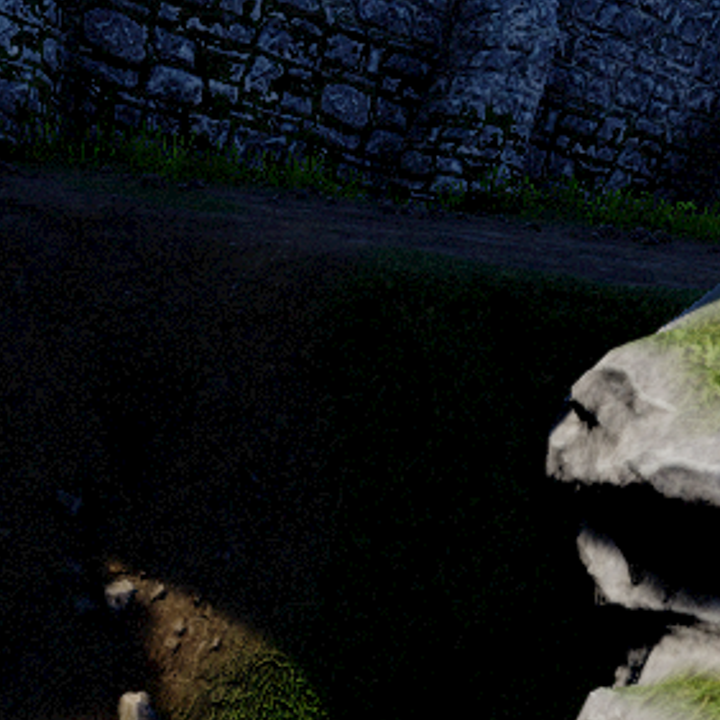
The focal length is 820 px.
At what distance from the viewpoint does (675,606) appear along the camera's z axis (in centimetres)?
394

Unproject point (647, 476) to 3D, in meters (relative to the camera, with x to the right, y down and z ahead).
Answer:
(1.10, 0.51, 3.63)

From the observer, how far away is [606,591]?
4602mm

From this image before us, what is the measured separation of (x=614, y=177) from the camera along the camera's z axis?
22.5 m

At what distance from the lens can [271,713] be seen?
537 centimetres

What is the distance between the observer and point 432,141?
18.4m

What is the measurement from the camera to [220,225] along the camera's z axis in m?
9.09

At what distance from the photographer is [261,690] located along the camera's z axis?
5.41 metres

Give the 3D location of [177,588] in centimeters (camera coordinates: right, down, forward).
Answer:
(-133, 165, 557)

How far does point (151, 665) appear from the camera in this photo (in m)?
5.25

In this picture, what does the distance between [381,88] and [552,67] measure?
438cm

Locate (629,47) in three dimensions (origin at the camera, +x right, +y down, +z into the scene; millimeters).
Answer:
(5627, -6842, 21421)

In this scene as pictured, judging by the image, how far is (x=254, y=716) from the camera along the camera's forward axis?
17.4 ft
